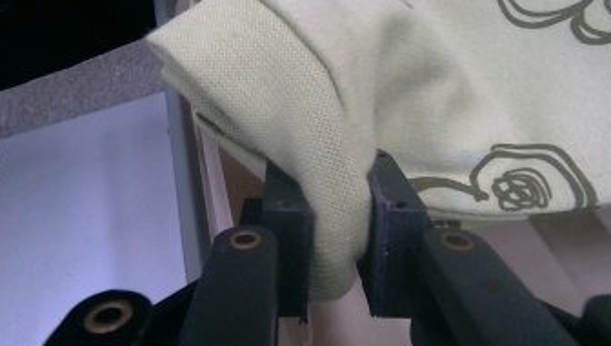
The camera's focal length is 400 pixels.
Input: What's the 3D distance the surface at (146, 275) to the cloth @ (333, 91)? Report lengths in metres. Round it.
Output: 0.15 m.
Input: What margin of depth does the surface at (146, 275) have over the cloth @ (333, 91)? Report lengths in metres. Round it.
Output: 0.10 m.
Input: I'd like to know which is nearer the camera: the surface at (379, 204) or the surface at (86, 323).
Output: The surface at (86, 323).
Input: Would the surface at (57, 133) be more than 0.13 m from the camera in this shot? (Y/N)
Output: Y.
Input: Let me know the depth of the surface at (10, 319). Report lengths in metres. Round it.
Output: 0.18 m.
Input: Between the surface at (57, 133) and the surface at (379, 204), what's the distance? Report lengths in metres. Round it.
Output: 0.23 m.
